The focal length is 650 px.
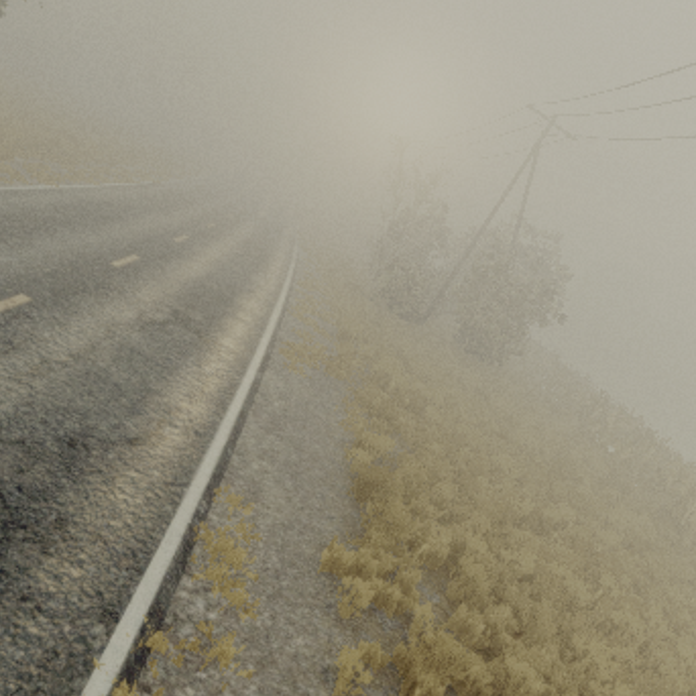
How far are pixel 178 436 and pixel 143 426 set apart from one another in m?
0.48

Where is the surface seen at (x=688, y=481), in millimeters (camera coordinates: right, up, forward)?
(10703, -4152, 19545)

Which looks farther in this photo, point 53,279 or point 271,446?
point 53,279

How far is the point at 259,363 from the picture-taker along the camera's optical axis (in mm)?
14132

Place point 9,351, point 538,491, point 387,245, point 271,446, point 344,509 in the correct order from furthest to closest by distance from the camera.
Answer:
point 387,245 > point 538,491 > point 271,446 > point 344,509 > point 9,351

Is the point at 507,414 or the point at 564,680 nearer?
the point at 564,680

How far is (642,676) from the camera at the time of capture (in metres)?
9.05

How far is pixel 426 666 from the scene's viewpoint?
7069mm

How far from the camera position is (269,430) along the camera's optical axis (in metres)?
11.5

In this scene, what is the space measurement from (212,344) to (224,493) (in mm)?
5138

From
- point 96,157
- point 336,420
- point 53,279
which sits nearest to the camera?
point 53,279

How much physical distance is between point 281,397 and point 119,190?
15.1 metres

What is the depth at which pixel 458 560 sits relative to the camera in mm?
10153

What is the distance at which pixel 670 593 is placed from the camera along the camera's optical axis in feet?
43.0

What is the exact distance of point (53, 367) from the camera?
938 centimetres

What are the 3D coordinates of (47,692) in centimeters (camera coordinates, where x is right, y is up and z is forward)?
(-198, -231, 513)

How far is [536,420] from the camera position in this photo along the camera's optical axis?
73.9 ft

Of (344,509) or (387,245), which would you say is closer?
(344,509)

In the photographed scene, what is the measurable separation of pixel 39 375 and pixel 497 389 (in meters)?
18.7

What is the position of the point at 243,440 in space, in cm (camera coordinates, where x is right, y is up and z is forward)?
(-152, -136, 1059)

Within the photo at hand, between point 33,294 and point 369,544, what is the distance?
676cm
